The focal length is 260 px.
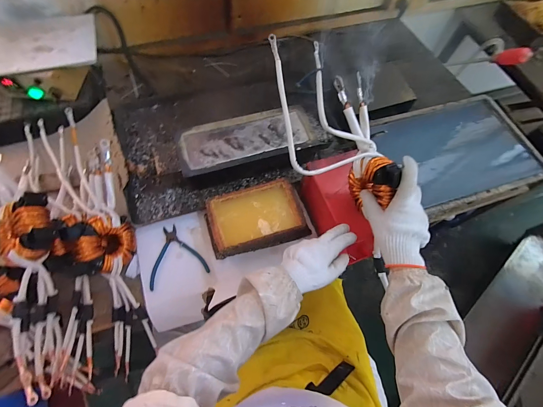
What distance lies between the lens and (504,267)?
1.340 meters

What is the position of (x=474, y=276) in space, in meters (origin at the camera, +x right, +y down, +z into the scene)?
(1.051, 0.380, 1.373)

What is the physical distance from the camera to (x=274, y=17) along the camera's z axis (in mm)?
947

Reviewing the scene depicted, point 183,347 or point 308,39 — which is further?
point 308,39

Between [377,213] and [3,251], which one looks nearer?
[377,213]

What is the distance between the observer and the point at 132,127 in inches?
29.54

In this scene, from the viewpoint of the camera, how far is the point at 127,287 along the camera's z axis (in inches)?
22.49

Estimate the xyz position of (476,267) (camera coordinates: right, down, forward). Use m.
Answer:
(1.080, 0.338, 1.394)

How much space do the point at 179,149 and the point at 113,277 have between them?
1.033ft

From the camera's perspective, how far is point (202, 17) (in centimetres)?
85.5

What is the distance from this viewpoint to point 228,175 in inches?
27.12

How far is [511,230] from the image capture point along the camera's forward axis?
1.528 meters

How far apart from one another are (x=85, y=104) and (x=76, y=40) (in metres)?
0.163

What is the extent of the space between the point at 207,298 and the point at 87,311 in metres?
0.231

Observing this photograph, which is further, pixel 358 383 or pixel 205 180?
pixel 205 180

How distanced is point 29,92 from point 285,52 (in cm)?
78.4

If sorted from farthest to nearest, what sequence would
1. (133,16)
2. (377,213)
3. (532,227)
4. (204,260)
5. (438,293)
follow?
1. (532,227)
2. (133,16)
3. (204,260)
4. (377,213)
5. (438,293)

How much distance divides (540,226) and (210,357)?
191.1 centimetres

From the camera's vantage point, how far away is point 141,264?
1.947 feet

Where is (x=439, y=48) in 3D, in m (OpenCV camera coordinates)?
(0.819, -0.759, 1.291)

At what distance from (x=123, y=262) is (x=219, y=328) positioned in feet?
1.090

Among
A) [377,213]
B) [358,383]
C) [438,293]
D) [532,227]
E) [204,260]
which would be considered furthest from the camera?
[532,227]

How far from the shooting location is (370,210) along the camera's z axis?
1.485ft
